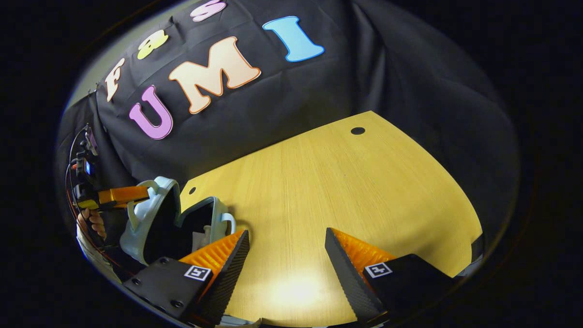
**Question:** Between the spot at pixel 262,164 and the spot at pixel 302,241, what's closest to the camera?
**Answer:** The spot at pixel 302,241

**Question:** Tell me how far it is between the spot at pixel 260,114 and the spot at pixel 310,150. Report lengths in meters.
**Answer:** 0.29 m

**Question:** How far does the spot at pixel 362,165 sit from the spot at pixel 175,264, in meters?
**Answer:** 0.46 m

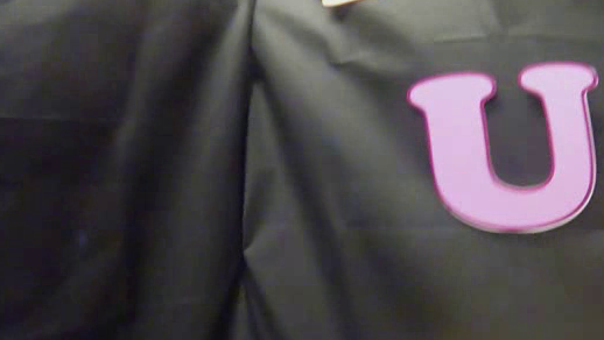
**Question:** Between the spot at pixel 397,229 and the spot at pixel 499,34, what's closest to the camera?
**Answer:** The spot at pixel 499,34

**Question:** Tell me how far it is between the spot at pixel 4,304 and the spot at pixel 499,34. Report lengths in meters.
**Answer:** 0.86 m

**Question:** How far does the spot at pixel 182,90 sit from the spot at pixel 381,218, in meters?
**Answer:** 0.44 m

